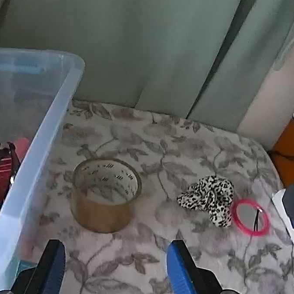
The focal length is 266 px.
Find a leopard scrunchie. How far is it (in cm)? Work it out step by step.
Location: (209, 199)
Opposite edges: (203, 212), (222, 178)
Apparent span = √((222 - 203)² + (212 - 178)²) = 39 px
True span ≈ 5.6 cm
Distance = focal length · true span / apparent span = 266 · 5.6 / 39 = 38.2 cm
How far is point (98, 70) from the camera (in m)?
0.45
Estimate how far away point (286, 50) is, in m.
0.33
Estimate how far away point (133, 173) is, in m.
0.34
